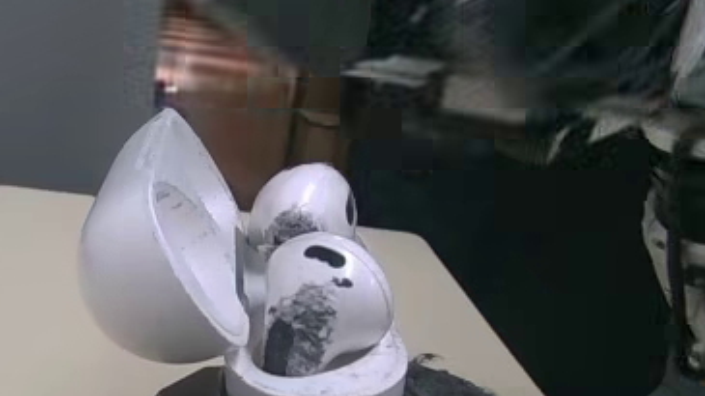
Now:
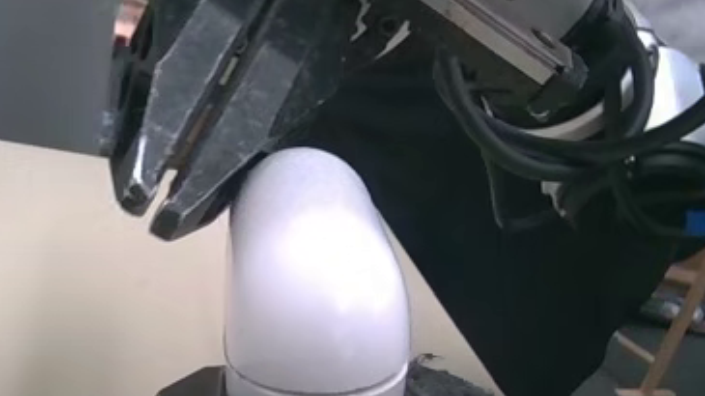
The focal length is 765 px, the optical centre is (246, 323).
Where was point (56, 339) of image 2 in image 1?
[116, 377]
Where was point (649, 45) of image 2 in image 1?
moved
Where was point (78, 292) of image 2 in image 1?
hidden
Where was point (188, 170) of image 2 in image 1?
moved
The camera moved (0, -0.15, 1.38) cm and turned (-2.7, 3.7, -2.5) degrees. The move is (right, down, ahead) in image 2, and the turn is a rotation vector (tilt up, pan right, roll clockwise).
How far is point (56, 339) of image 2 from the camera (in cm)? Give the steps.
In image 1: (116, 377)
Lens distortion: small
Without the rotation = (116, 377) rotated by (2.7, -3.7, 2.5) degrees = (63, 334)
Parallax in x = 63 − 56 = 7 px, too small to triangulate
Depth by eye ≈ 36.3 cm
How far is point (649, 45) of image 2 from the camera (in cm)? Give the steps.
In image 1: it moved, so can't triangulate
Depth by eye ≈ 27.5 cm
